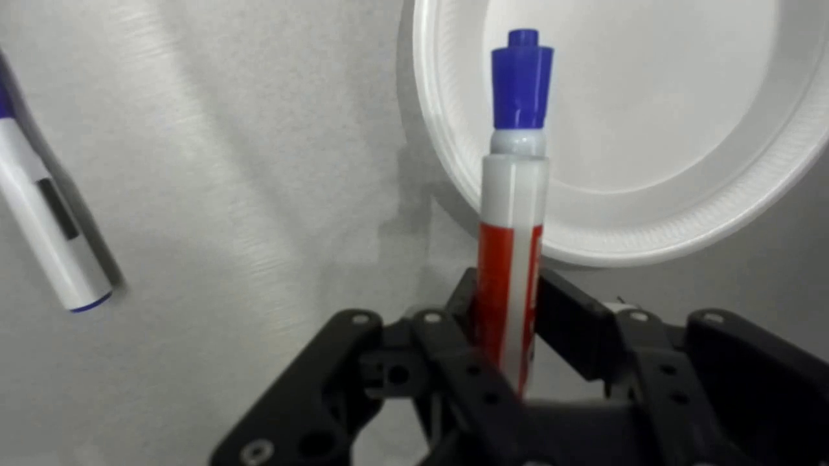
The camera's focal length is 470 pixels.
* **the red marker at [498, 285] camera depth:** 139 millimeters
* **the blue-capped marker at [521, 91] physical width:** 18 millimeters
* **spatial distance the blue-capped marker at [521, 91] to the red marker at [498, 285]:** 55 millimeters
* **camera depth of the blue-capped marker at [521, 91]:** 127 millimeters
